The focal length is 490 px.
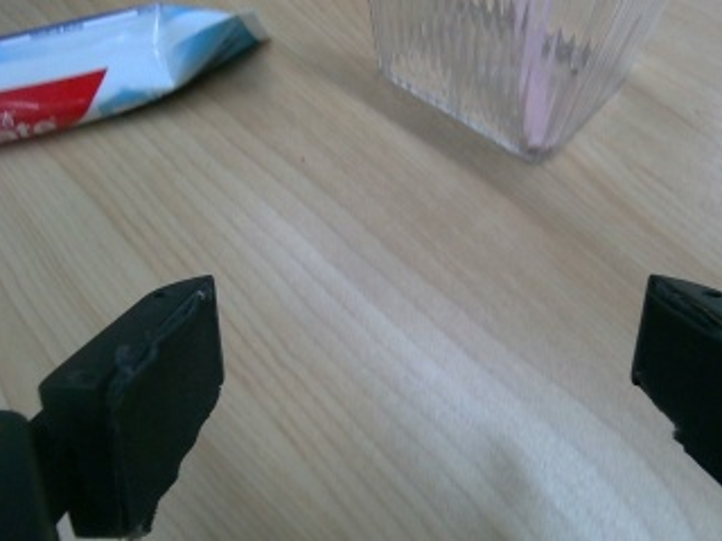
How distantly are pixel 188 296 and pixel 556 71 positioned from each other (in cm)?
15.0

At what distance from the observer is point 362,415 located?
6.67 inches

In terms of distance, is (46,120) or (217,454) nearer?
(217,454)

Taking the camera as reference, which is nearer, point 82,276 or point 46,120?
point 82,276

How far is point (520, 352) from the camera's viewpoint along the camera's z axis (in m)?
0.17

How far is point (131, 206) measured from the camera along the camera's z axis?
222 millimetres

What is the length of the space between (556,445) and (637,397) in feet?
0.11

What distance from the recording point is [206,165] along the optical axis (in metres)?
0.23

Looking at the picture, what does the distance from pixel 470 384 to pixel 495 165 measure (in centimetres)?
9.8

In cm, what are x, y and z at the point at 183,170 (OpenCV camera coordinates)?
(-8.1, -4.6, 23.0)

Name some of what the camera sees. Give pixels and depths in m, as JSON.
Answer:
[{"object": "cup", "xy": [504, 64], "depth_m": 0.180}]

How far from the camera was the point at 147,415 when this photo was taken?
6.8cm

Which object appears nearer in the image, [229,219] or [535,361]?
[535,361]

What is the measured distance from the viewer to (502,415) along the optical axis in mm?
165

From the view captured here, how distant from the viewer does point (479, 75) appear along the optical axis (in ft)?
0.64

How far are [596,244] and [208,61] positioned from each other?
192 mm

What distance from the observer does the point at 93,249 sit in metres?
0.21

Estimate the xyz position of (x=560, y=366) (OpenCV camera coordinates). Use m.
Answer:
(0.071, 0.034, 0.170)
